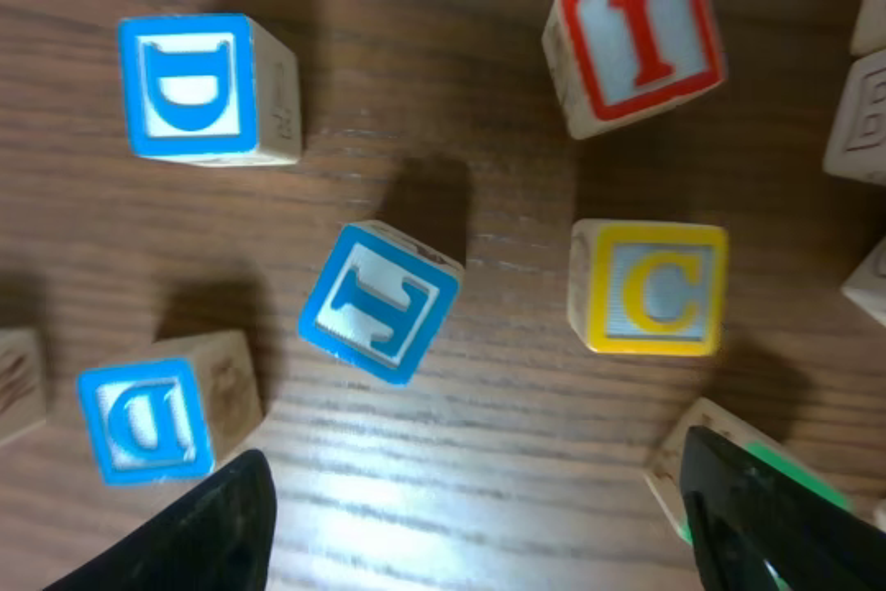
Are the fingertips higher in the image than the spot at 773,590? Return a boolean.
true
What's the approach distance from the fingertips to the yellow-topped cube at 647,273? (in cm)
~3.9cm
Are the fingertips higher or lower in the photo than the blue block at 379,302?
lower
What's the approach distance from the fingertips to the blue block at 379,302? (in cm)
~4.0cm
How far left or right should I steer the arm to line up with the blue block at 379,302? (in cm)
left by 1.9cm
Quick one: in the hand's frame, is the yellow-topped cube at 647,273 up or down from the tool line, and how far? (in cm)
up by 2.5cm
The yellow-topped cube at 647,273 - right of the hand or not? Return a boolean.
true
